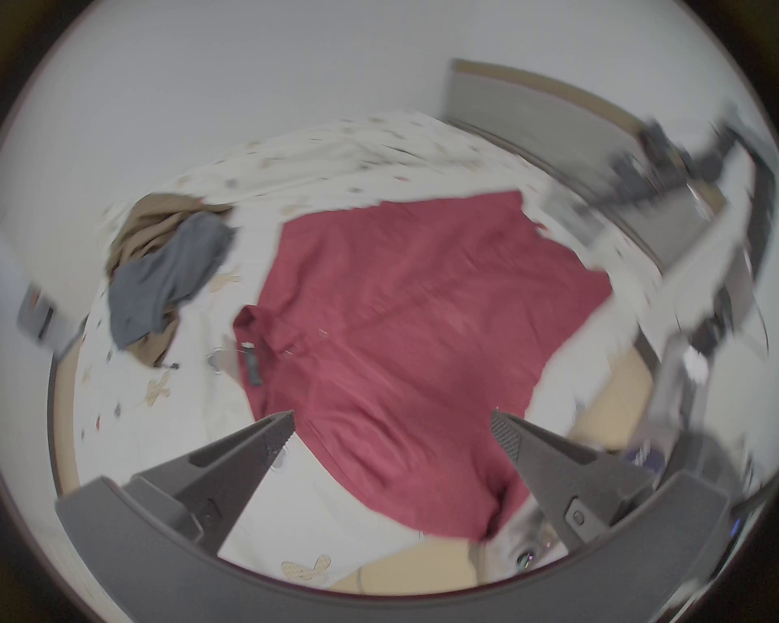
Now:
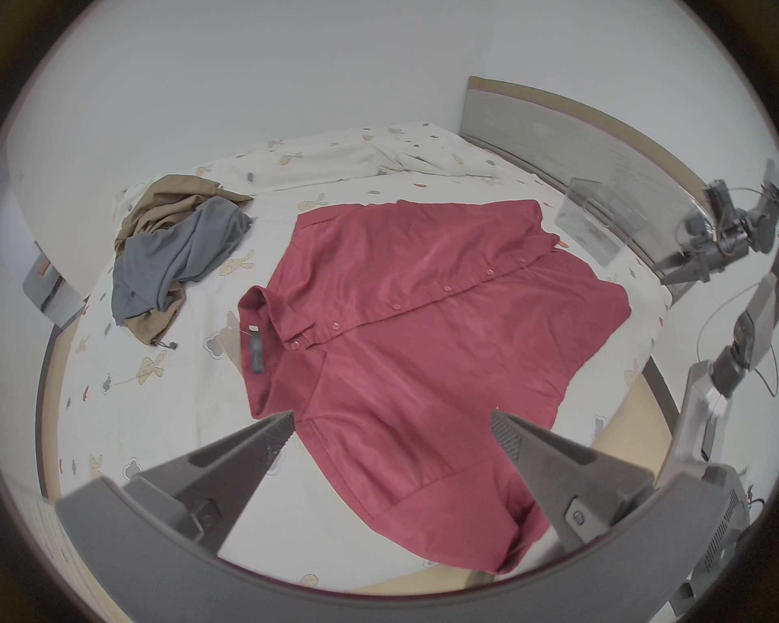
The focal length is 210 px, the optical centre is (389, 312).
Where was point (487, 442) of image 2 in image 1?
[465, 431]
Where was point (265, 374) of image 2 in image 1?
[263, 385]
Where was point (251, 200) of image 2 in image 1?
[232, 208]
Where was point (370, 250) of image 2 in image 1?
[351, 255]
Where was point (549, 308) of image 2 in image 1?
[528, 299]
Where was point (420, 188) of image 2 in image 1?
[402, 182]
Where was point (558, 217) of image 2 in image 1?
[543, 200]
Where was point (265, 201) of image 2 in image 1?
[246, 209]
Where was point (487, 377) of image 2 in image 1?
[466, 370]
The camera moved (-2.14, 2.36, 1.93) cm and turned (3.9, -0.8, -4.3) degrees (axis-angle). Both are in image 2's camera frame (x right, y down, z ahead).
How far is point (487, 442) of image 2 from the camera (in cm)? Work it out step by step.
In image 1: (465, 431)
Lens distortion: too large to triangulate
Depth ≈ 18.2 cm
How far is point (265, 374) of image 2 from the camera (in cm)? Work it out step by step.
In image 1: (263, 385)
Lens distortion: too large to triangulate
Depth ≈ 20.8 cm
